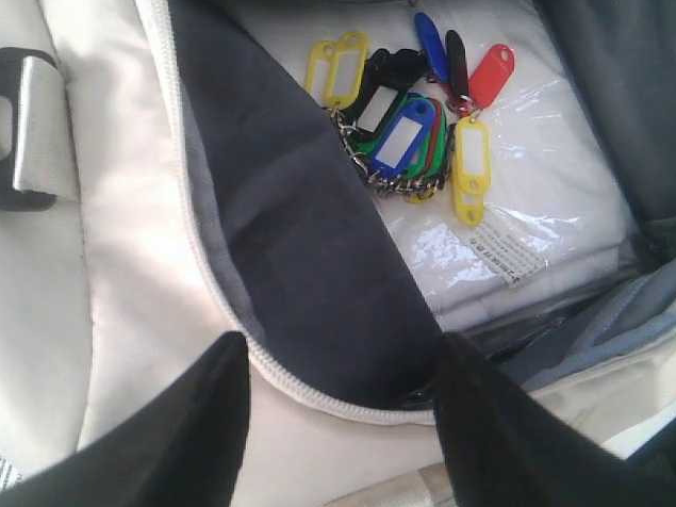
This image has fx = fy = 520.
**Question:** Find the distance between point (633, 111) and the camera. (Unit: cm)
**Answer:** The depth is 31.5 cm.

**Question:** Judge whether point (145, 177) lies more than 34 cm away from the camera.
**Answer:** No.

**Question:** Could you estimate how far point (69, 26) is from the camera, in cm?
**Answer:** It's roughly 16.3 cm from the lens.

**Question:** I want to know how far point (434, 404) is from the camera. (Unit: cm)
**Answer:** Its depth is about 12.0 cm.

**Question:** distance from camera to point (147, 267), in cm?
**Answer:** 17.1 cm or so.

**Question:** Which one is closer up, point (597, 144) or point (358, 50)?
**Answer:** Point (358, 50).

